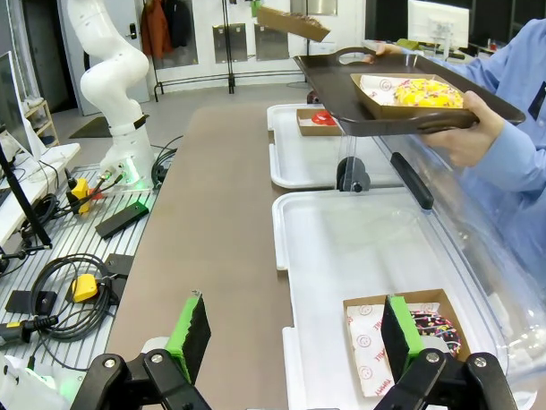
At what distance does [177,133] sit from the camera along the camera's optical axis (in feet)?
9.833

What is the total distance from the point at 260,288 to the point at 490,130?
14.56 inches

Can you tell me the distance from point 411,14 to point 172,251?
10.204 feet

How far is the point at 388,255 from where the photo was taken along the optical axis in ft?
1.596

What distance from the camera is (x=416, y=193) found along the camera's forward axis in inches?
11.36

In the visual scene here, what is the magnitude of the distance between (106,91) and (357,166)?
26.47 inches

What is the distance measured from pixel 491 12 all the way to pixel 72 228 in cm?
533.4

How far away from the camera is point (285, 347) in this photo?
13.85 inches

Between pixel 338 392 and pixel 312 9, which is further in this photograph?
pixel 312 9

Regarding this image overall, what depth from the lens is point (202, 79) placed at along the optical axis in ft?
13.578

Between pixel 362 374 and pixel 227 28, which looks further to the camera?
pixel 227 28

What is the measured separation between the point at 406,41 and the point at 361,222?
293.2cm

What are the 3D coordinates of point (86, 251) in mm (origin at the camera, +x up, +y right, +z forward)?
(-119, -480, 734)

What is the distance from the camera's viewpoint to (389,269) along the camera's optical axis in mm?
463

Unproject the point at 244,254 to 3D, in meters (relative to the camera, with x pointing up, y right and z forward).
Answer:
(-0.080, -0.045, 0.515)

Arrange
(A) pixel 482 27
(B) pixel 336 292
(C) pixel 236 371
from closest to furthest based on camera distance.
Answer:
(C) pixel 236 371 → (B) pixel 336 292 → (A) pixel 482 27

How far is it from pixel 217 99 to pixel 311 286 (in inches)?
144.27

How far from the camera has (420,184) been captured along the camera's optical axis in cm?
29.1

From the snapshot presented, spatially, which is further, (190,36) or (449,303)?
(190,36)

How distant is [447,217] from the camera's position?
1.783ft

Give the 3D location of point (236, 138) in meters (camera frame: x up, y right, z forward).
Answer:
(0.179, -0.098, 0.858)

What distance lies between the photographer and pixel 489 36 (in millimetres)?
3562

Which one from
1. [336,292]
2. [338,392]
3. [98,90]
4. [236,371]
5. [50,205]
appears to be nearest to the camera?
[338,392]
